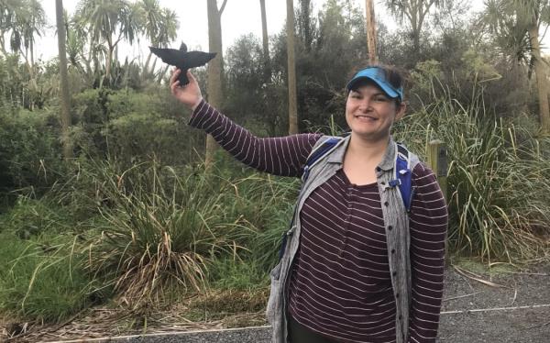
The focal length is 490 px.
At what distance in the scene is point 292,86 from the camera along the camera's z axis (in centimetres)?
972

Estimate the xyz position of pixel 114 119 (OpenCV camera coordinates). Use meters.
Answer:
(-3.21, -1.03, 9.80)

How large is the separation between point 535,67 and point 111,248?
1286 cm

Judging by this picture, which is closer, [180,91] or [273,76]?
[180,91]

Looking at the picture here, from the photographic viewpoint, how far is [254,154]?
1810 millimetres

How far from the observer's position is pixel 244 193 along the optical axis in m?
5.77

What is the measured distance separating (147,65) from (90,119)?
10328 millimetres

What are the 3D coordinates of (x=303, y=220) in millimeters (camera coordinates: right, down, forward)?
(95, 161, 1610)

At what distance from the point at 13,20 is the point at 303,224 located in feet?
112

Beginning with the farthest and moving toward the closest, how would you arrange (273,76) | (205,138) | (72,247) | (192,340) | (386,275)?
1. (273,76)
2. (205,138)
3. (72,247)
4. (192,340)
5. (386,275)

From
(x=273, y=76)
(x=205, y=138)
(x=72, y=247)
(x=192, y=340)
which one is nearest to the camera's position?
(x=192, y=340)

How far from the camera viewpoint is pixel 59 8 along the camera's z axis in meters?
9.73

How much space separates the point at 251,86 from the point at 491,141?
697cm

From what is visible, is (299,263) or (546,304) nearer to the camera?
(299,263)

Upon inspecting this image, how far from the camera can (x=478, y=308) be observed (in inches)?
154

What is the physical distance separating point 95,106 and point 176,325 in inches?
331

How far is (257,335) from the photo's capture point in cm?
346

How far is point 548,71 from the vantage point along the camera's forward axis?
14.3m

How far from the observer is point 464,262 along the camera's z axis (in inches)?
195

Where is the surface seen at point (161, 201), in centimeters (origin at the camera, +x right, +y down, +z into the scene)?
(-116, 31, 504)

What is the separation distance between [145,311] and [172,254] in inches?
26.8

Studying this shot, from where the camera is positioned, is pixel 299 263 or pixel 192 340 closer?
pixel 299 263

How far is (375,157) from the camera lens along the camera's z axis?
1576 mm
